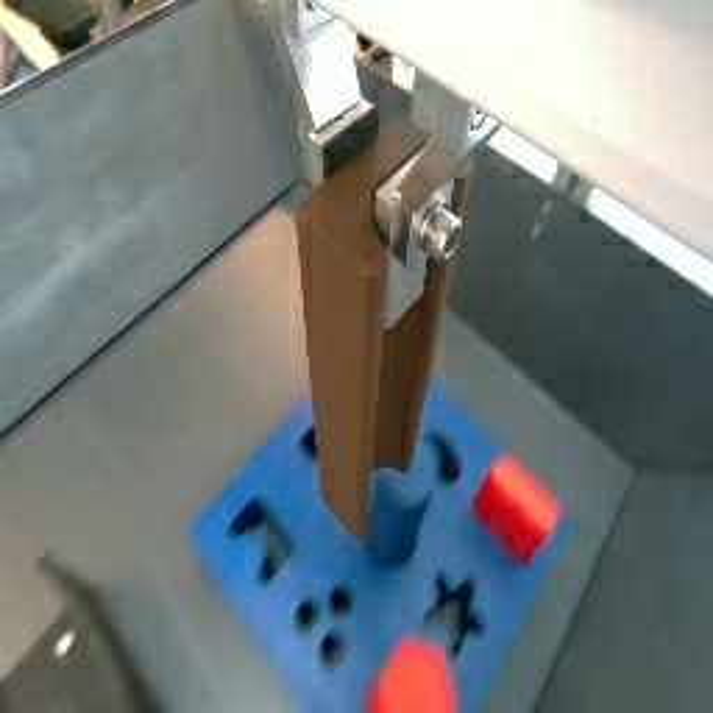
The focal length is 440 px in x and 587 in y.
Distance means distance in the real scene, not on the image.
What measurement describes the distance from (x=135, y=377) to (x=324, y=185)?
1.381 ft

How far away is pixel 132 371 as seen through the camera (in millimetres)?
480

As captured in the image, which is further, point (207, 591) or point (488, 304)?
point (488, 304)

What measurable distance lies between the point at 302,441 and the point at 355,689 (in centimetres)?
15.6

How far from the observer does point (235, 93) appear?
1.847 ft

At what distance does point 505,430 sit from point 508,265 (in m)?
0.129

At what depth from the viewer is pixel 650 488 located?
407 mm

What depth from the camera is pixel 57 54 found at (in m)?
0.787

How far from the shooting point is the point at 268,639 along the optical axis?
323 mm

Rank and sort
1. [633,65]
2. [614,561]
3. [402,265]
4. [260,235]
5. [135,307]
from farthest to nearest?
[260,235] → [135,307] → [614,561] → [402,265] → [633,65]

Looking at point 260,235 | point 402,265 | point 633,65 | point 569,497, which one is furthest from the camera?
point 260,235

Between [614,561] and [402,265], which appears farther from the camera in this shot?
[614,561]

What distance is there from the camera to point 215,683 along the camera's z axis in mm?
353

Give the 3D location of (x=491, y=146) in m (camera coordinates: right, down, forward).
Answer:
(0.140, -0.155, 0.424)

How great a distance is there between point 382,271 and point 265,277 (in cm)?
44.3

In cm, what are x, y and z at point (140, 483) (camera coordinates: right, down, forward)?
(-20.4, 9.4, 42.5)

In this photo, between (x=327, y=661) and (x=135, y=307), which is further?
(x=135, y=307)

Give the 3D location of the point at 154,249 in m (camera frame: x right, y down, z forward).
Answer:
(-0.231, -0.096, 0.515)

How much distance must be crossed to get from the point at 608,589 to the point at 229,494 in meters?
0.330

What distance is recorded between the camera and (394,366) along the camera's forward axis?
18.3 centimetres

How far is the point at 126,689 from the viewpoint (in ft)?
0.980

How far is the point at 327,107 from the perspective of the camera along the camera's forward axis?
0.405ft

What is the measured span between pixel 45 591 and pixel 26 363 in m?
0.180
